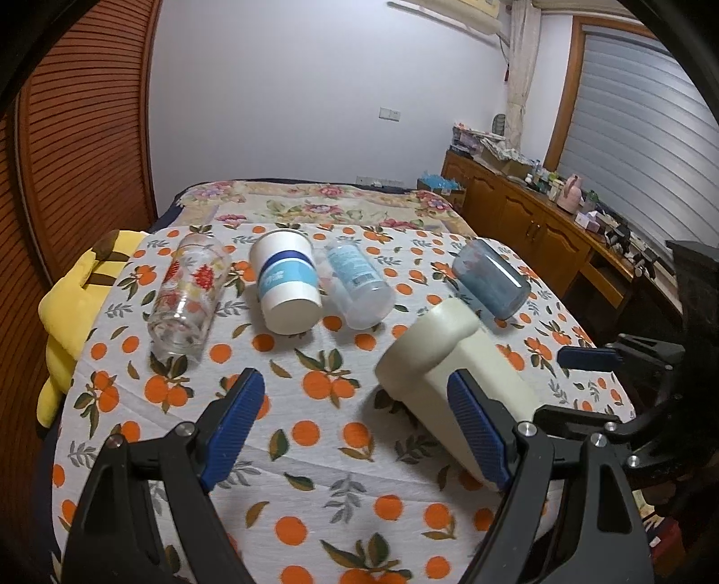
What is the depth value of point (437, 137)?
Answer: about 2.041 m
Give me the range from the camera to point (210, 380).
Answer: about 0.198 m
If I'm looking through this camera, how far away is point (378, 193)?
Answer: about 1.407 m
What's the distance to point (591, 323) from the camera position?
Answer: about 1.160 m
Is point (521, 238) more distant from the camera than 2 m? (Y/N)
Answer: N
